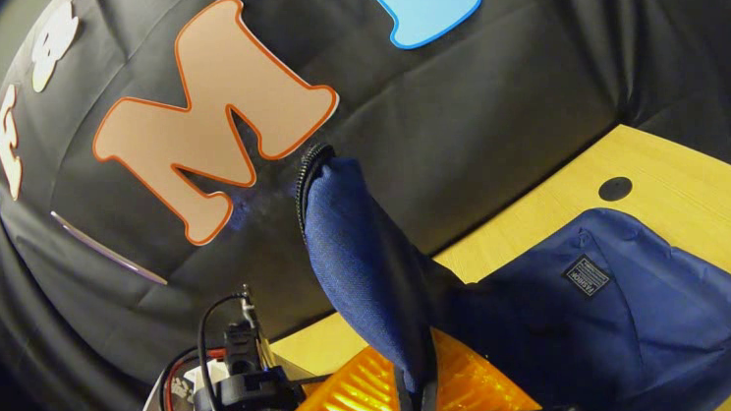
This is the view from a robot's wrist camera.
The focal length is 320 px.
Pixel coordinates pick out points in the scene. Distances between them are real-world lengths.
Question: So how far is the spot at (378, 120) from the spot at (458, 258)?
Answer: Looks like 259 millimetres.

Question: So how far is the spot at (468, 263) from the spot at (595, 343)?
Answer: Looks like 266 millimetres.

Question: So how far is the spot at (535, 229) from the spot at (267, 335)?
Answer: Looks like 608 millimetres.

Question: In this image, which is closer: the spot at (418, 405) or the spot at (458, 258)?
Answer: The spot at (418, 405), by the look of it.

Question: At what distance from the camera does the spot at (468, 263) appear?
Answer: 430 millimetres or so.

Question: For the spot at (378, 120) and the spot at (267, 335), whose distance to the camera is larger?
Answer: Probably the spot at (267, 335).

